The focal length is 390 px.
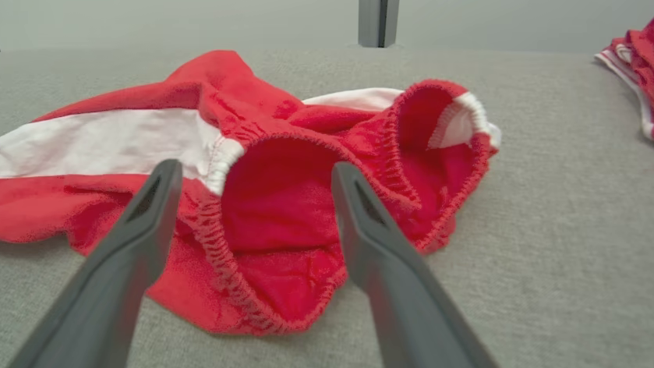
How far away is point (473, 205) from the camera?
21.6cm

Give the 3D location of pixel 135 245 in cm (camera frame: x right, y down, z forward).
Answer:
(-3.8, 1.3, 7.3)

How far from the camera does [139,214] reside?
8.3 cm

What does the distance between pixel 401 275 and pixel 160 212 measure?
0.05 m

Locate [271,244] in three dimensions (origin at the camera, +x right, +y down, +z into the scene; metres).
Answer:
(-0.027, 0.028, 0.184)

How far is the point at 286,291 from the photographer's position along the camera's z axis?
17.5 cm

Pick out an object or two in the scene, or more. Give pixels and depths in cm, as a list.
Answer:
- open waistband (270, 209): 17.8 cm
- shorts (90, 144): 19.6 cm

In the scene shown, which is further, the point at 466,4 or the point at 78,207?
the point at 466,4

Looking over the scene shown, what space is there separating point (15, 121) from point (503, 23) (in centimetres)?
67.8

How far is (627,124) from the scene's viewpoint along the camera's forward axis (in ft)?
0.89

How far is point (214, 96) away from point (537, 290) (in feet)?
0.53

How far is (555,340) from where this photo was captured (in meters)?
0.17

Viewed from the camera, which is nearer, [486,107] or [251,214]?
[251,214]

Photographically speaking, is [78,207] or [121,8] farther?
[121,8]

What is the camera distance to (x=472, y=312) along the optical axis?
0.574 ft

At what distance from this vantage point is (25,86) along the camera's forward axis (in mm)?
359

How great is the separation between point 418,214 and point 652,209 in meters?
0.12

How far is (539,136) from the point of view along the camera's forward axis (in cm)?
26.2
